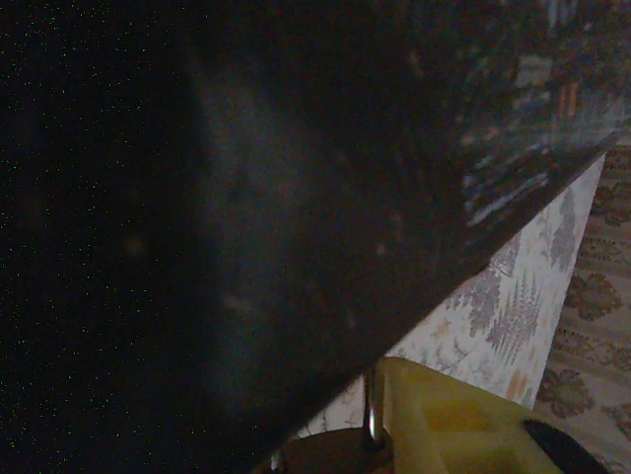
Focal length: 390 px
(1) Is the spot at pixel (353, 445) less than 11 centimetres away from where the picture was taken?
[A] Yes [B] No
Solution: A
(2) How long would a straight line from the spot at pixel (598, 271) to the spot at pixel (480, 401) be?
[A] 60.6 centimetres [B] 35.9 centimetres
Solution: A
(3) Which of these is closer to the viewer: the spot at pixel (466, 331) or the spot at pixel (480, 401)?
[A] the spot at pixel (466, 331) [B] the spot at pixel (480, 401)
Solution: B
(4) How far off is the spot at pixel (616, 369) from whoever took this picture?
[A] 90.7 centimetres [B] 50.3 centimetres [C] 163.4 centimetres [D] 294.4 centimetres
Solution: B
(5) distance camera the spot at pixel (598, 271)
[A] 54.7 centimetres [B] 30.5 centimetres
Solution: A
